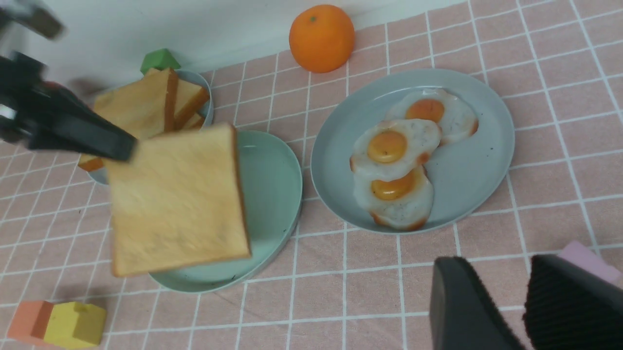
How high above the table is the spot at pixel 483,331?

26.1cm.

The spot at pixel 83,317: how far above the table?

2.7cm.

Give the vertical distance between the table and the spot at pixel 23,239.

0.0cm.

